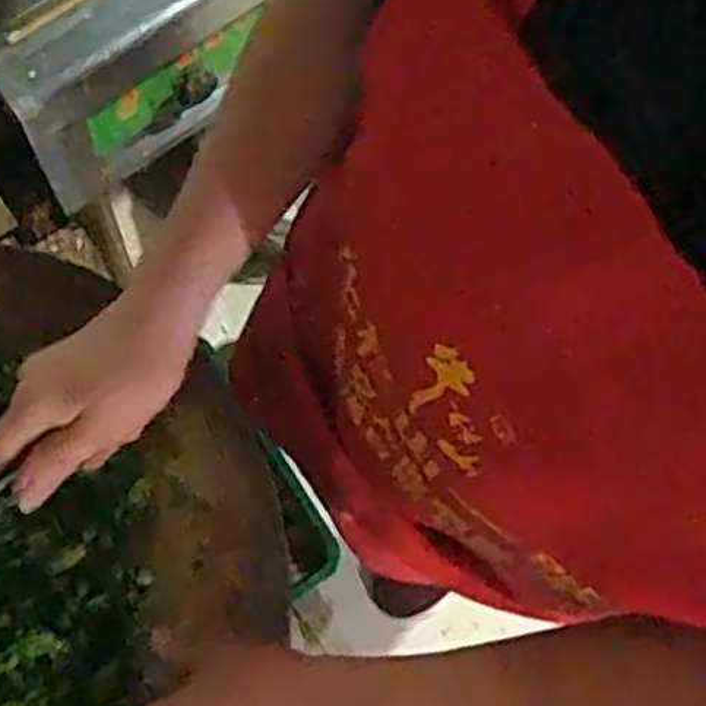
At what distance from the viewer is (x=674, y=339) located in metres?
0.287

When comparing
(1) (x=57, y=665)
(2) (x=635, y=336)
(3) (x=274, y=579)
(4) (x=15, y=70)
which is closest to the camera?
(2) (x=635, y=336)

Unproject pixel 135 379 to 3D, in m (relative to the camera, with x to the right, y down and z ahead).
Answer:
(-0.113, 0.014, 0.468)

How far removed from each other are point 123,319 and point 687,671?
0.300 m

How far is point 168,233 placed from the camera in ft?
1.570

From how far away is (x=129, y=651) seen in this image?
0.545 metres

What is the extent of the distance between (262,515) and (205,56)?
1.517ft

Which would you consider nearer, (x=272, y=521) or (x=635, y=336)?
(x=635, y=336)

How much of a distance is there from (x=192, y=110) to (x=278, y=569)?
0.522 meters

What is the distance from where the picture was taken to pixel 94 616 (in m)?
0.546

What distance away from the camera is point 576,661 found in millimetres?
459

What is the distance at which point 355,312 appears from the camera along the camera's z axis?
1.507 ft

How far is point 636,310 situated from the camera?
0.294m

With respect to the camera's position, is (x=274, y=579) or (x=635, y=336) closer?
(x=635, y=336)

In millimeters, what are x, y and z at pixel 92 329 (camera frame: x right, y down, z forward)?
(-143, -12, 490)

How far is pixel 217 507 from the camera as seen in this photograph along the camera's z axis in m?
0.594

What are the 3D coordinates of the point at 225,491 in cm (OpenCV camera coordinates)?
(-8.4, 8.7, 60.0)

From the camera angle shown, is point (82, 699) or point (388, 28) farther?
point (82, 699)

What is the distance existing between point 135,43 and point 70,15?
2.34 inches

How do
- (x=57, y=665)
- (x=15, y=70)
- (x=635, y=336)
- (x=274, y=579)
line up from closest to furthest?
(x=635, y=336), (x=57, y=665), (x=274, y=579), (x=15, y=70)

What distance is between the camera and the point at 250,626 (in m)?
0.568

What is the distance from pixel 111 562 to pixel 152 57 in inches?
16.74

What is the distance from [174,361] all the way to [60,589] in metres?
0.171
